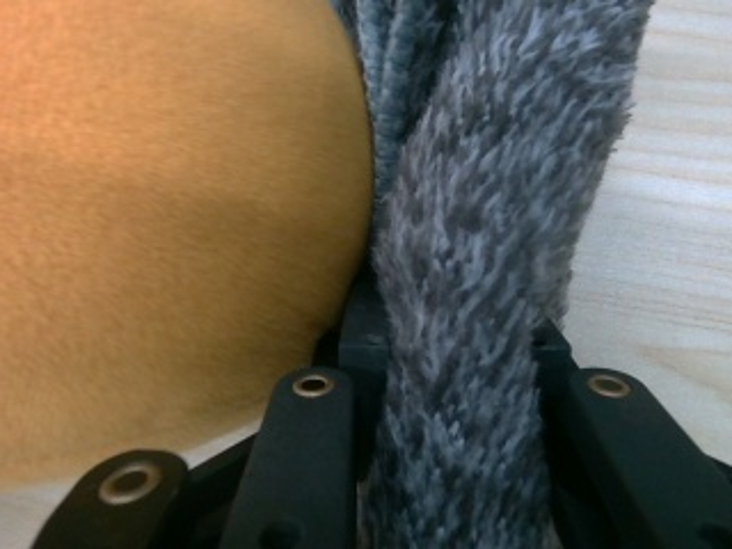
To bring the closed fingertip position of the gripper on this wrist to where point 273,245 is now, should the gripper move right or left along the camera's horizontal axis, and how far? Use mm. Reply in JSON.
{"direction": "left", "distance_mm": 31}

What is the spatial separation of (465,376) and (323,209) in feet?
0.124

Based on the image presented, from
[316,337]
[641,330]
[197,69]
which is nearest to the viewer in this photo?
[197,69]

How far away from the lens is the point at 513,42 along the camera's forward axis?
0.229ft

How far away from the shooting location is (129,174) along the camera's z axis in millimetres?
70

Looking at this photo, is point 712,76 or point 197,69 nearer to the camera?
point 197,69

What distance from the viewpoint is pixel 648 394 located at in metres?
0.069

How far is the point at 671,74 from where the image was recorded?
0.146 meters

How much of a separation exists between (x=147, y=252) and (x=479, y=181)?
0.154 ft

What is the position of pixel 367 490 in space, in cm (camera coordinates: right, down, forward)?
(0.0, 3.2, 7.4)

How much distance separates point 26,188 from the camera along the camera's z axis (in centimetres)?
7.4

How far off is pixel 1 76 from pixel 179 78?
0.028m

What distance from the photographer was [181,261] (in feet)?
0.248

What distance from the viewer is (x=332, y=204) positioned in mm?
81

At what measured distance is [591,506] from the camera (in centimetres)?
6.3

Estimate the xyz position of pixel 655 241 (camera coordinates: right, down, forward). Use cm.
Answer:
(7.8, -0.9, 13.1)

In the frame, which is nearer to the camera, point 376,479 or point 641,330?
point 376,479

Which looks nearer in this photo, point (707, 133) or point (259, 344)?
point (259, 344)

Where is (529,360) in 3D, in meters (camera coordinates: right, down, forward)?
(0.024, 0.013, 0.072)

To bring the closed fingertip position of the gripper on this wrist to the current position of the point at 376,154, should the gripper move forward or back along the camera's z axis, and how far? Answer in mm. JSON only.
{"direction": "back", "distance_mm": 28}

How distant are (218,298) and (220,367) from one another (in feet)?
0.050

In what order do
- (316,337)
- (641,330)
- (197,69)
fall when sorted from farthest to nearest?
1. (641,330)
2. (316,337)
3. (197,69)

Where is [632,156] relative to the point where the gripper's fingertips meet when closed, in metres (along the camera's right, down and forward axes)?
(0.063, -0.041, 0.028)

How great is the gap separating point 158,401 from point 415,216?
4.8 cm

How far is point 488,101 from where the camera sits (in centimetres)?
7.0

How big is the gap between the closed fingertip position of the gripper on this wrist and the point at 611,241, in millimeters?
59
